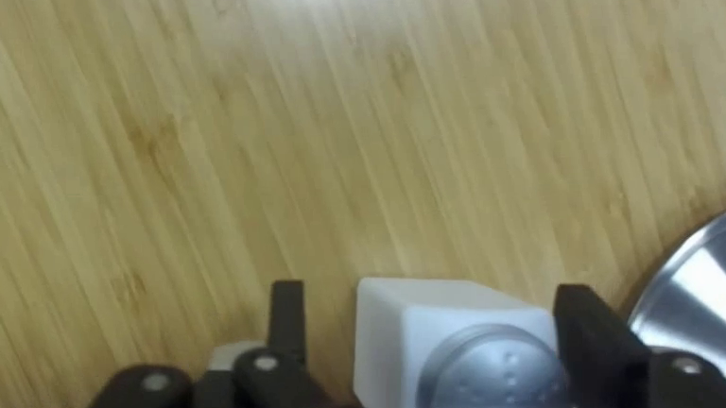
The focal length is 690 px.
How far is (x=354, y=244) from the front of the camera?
19.7cm

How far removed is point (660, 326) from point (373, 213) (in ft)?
0.30

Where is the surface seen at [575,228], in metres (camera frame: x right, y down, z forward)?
(0.062, 0.007, 0.208)

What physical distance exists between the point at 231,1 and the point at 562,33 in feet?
0.31

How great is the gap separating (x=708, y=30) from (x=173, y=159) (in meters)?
0.16

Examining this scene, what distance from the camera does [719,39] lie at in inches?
8.30

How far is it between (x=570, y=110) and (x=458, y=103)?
33 mm

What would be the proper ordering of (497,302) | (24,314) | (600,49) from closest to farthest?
(497,302)
(24,314)
(600,49)

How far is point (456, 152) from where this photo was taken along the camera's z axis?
0.20 metres

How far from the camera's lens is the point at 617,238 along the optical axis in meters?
0.21

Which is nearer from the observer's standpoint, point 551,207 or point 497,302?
point 497,302

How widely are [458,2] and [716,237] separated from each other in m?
0.10

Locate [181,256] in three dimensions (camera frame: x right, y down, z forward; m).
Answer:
(-0.051, 0.015, 0.190)

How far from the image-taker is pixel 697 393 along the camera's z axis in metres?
0.12

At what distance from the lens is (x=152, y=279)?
18.9 centimetres

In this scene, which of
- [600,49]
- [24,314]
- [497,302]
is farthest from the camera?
[600,49]

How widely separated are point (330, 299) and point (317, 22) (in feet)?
0.25

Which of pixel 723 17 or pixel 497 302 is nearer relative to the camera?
pixel 497 302

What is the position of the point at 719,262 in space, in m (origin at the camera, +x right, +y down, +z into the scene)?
(0.104, 0.017, 0.210)

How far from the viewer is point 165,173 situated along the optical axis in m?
0.19

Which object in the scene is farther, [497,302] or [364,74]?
[364,74]

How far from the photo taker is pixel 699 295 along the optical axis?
210mm

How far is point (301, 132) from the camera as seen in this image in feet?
0.63
